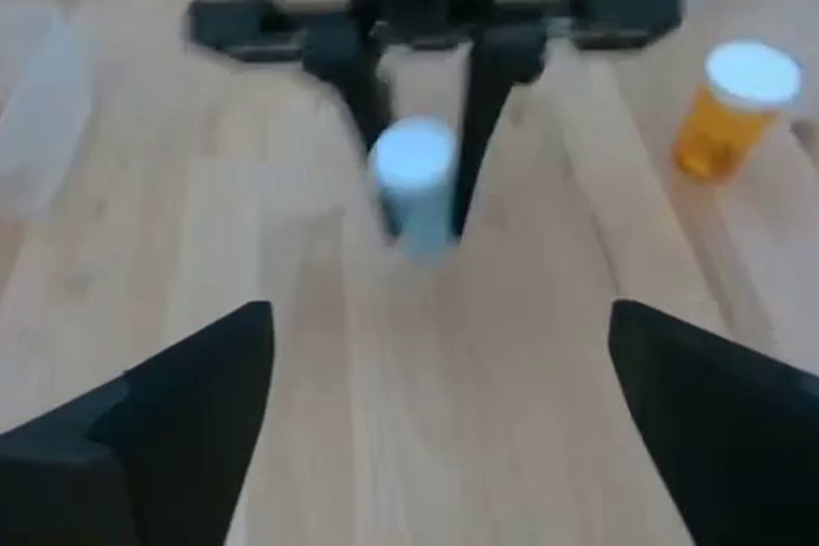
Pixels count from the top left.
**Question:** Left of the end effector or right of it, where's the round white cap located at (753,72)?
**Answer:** Right.

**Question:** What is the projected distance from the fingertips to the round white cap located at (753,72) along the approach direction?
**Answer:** 20.5 centimeters.

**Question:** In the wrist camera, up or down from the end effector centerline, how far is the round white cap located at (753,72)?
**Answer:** Up: 3.0 centimeters.

